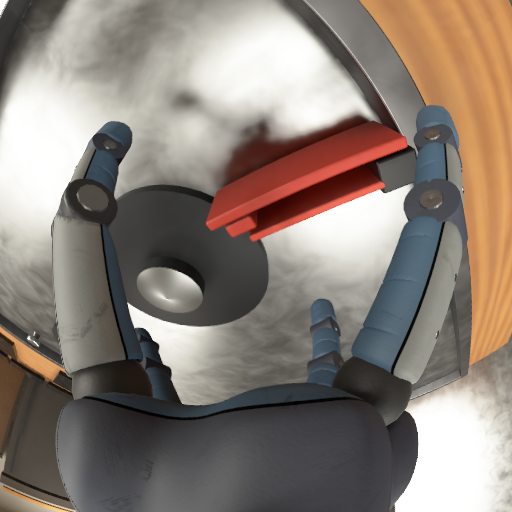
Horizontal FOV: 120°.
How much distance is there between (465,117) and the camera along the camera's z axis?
0.552 feet

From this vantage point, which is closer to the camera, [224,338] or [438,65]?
[438,65]

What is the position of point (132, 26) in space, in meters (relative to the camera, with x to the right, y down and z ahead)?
(-0.088, -0.164, 0.103)

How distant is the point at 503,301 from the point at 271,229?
693 millimetres

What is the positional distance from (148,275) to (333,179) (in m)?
0.18

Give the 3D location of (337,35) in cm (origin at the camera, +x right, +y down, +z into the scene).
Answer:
(4.6, -12.5, 9.3)

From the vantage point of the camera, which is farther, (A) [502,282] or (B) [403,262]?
(A) [502,282]

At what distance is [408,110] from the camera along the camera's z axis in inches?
4.63

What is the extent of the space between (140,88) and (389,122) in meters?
0.18

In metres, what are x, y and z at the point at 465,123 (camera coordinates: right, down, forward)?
(0.234, -0.148, 0.173)

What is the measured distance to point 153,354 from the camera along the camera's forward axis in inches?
5.21

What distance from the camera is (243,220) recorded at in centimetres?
15.6

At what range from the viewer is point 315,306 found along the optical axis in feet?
0.57

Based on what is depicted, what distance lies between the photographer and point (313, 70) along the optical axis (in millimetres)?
131

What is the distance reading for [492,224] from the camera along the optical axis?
256 millimetres

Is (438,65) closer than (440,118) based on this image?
No

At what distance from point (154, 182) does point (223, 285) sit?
0.12 meters

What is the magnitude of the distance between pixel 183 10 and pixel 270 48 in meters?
0.07

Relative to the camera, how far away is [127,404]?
0.109 ft

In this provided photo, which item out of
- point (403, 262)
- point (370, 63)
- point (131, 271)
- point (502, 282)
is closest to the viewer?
point (403, 262)

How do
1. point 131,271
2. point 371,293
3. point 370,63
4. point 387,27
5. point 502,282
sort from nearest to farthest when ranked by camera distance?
point 370,63, point 387,27, point 131,271, point 371,293, point 502,282

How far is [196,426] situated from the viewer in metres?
0.03

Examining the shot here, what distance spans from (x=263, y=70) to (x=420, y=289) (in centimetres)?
16.3
